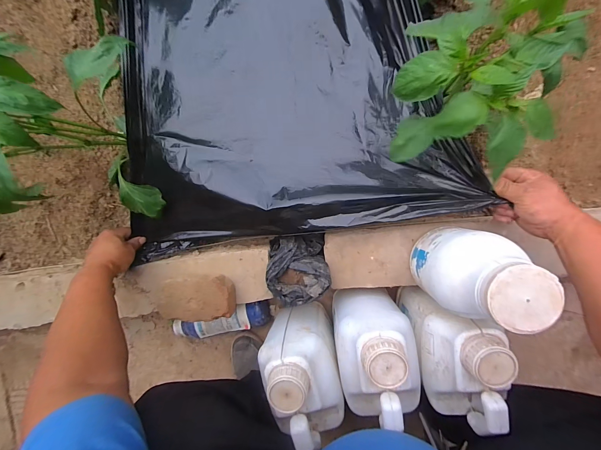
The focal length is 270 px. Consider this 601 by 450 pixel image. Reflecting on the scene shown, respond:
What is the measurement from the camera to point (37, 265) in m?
0.747

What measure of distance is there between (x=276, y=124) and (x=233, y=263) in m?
0.294

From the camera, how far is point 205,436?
34.6 cm

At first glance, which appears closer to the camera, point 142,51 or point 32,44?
point 142,51

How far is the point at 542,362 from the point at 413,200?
1.861ft

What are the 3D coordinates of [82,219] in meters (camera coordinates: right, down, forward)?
(-0.590, -0.014, 0.742)

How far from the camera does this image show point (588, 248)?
35.7cm

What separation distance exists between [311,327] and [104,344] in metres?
0.339

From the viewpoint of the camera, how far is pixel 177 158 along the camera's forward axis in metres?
0.537

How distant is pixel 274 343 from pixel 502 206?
18.01 inches

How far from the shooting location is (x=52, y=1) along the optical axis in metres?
0.727

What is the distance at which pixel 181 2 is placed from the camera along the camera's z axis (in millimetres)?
505

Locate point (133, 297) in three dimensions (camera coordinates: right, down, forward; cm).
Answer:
(-36.1, 15.7, 59.4)

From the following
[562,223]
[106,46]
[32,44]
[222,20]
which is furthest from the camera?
[32,44]

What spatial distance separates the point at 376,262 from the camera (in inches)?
21.67

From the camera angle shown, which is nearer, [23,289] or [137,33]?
[137,33]

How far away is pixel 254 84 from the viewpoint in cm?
52.7

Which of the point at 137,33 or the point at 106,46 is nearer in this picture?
the point at 106,46

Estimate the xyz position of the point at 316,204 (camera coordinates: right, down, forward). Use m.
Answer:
(0.030, -0.038, 0.502)

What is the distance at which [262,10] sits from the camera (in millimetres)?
504

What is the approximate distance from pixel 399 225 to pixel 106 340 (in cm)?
53.1

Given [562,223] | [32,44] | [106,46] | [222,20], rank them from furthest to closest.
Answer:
1. [32,44]
2. [222,20]
3. [106,46]
4. [562,223]

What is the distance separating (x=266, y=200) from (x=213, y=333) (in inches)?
14.25
